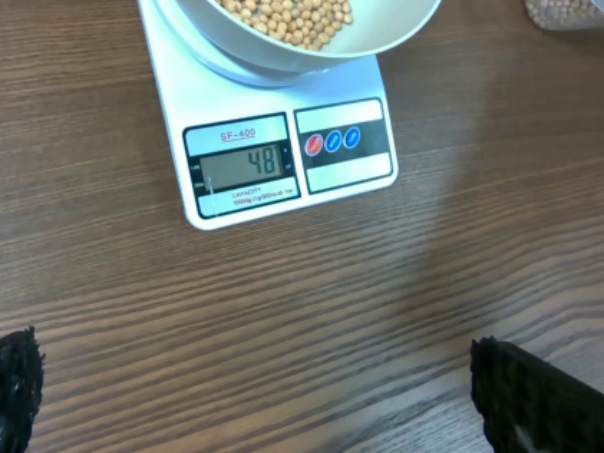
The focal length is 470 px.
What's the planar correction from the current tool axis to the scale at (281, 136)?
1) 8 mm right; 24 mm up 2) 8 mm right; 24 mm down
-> 2
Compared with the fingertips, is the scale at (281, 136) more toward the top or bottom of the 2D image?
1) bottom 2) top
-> 2
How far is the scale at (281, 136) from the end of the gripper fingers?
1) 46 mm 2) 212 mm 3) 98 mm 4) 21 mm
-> 2
